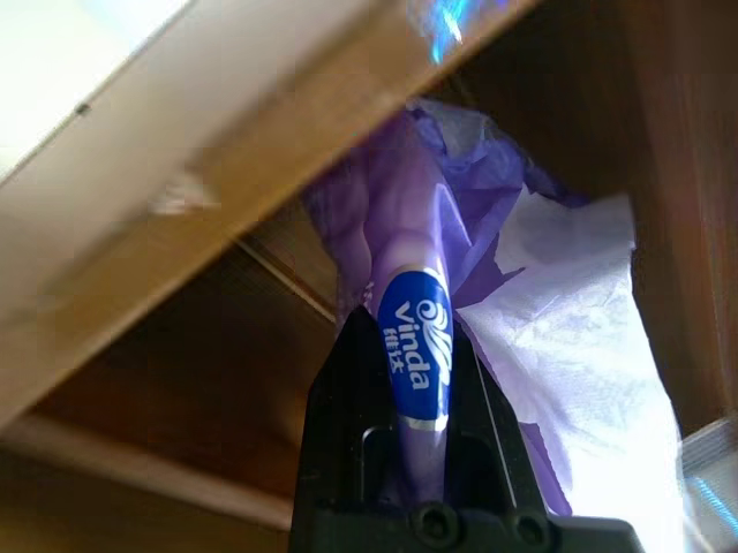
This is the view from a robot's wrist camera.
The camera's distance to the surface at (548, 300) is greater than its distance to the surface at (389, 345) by 5.1 centimeters.
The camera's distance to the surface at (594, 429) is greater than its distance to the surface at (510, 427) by 4.2 centimeters.
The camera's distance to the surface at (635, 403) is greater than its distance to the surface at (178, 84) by 3.8 centimeters.
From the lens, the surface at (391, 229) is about 8.0 centimeters away.
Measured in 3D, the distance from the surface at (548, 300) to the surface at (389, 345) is 6.9 centimeters.
